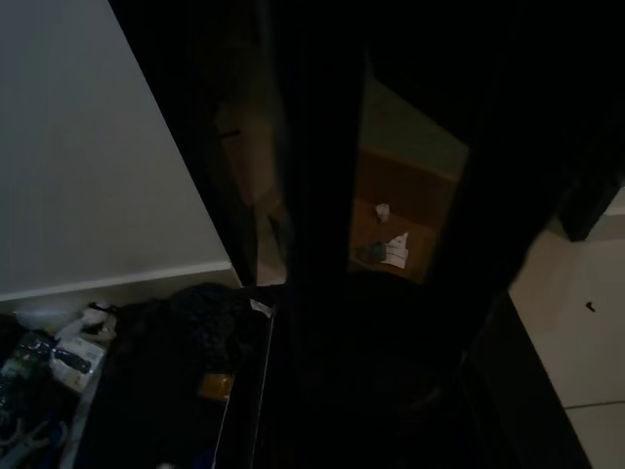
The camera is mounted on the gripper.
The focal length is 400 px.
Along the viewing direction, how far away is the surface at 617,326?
77.9 centimeters
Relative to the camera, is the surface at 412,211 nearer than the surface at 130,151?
No
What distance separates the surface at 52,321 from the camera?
89.0 centimeters
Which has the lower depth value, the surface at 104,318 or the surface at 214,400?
The surface at 214,400
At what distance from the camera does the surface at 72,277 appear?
87.4 centimeters
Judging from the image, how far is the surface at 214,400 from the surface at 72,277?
42.3 centimeters
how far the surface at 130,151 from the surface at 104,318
45.0 centimeters
